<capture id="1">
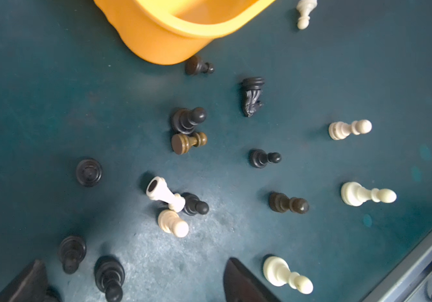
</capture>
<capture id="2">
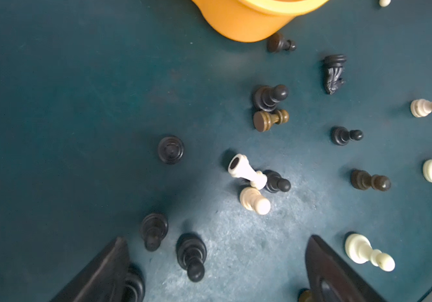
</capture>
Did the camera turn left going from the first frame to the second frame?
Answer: Yes.
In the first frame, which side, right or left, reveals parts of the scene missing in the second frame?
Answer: Right.
